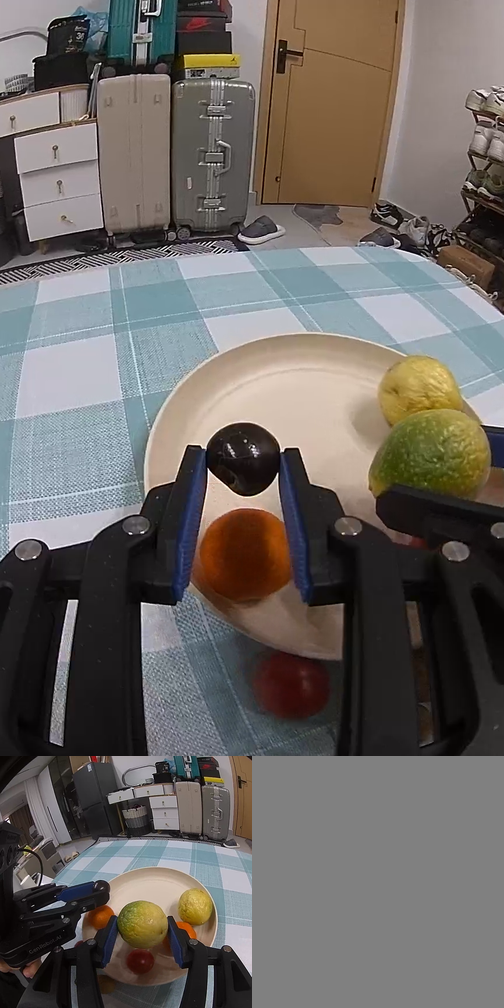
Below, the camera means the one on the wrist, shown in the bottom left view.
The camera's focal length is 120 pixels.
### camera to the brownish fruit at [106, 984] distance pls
Around 10.4 cm.

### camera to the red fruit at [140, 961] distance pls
Around 11.0 cm.

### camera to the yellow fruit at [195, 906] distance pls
Around 12.3 cm.

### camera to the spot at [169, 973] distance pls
Around 10.3 cm.

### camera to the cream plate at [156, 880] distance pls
Around 23.5 cm.

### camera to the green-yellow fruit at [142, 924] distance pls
Around 9.8 cm.

